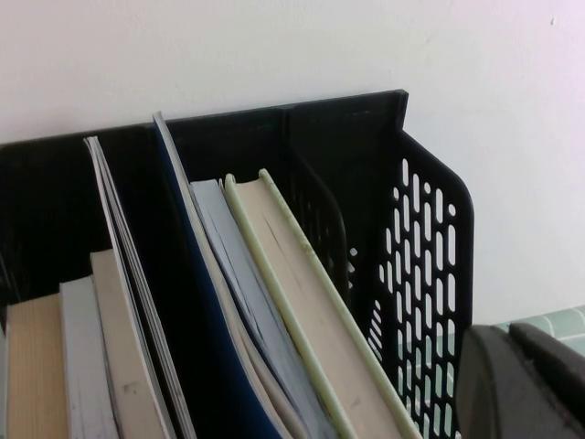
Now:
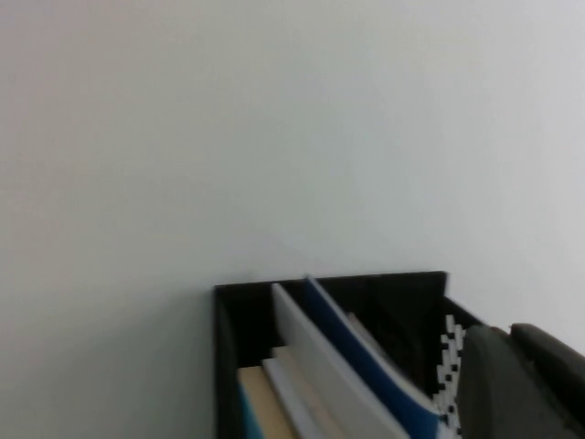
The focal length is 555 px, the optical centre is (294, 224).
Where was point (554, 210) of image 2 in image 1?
out of view
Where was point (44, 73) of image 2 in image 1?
out of view
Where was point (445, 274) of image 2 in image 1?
[401, 96]
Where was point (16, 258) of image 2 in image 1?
out of view
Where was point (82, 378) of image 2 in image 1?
out of view
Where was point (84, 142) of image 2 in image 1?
out of view
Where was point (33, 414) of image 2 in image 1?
out of view
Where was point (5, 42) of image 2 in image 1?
out of view
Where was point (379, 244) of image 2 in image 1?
[293, 53]
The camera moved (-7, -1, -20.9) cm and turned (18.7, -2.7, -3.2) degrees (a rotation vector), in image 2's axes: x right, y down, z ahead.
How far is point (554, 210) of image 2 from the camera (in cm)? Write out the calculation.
Same point in image 1: out of view, so can't triangulate
Depth ~ 64.1 cm
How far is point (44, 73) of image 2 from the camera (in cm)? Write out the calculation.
Same point in image 1: out of view, so can't triangulate
Depth ~ 45.0 cm
